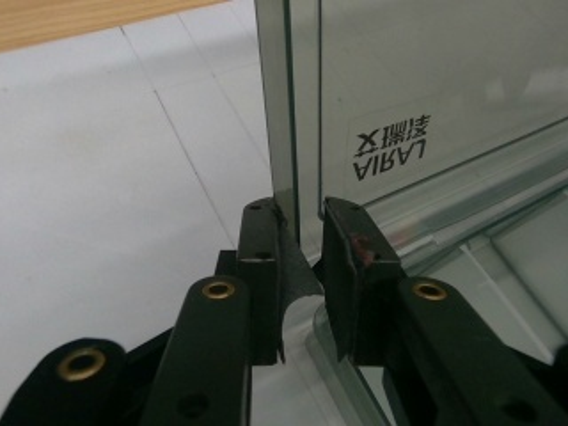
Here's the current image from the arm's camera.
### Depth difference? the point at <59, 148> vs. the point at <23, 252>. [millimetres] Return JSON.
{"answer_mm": 22}

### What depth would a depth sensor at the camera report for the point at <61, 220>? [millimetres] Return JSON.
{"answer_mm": 146}

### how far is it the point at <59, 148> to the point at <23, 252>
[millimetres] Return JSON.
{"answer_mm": 48}

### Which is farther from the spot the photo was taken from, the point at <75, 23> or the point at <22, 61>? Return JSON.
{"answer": "point at <75, 23>"}

